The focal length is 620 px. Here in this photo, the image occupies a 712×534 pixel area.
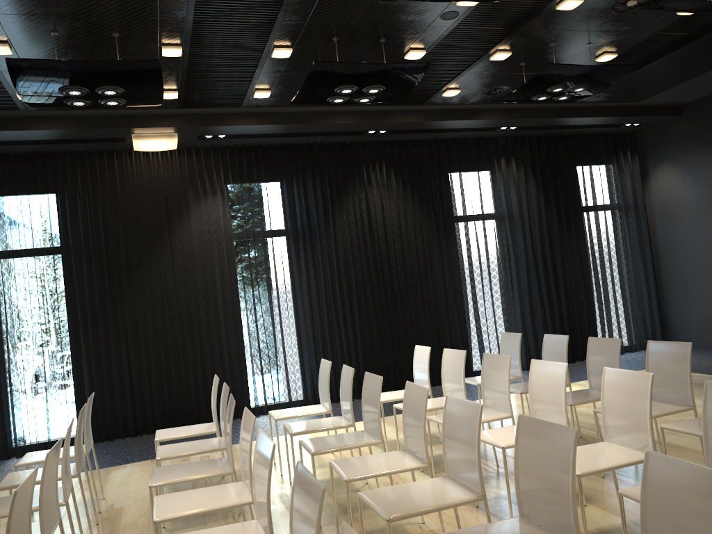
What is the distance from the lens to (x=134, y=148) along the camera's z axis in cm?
734

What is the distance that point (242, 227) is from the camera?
25.8ft

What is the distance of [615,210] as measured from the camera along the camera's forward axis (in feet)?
31.5

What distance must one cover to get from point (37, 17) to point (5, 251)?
3480 millimetres

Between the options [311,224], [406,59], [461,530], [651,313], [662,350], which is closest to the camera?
[461,530]

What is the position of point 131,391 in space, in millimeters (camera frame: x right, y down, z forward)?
(-2641, 1470, 7263)

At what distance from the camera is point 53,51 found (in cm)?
504

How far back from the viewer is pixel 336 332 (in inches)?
319

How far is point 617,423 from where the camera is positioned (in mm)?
3351

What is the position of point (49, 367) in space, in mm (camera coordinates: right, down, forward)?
(-3509, 1148, 7048)

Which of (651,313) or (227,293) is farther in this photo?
(651,313)

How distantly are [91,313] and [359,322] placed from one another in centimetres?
330

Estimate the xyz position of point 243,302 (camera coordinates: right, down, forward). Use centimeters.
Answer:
(-143, 45, 780)

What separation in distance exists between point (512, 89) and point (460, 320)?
3.22 metres

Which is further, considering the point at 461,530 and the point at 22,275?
the point at 22,275

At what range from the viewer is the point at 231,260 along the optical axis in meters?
7.75

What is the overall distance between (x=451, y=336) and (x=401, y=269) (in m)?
1.19

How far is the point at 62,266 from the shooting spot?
23.8 ft

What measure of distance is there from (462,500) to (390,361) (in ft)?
18.2

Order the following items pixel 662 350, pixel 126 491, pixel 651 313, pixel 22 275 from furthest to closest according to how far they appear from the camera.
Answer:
1. pixel 651 313
2. pixel 22 275
3. pixel 126 491
4. pixel 662 350

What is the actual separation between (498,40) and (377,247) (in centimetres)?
328

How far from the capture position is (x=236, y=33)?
512 centimetres

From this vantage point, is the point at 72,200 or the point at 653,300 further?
the point at 653,300
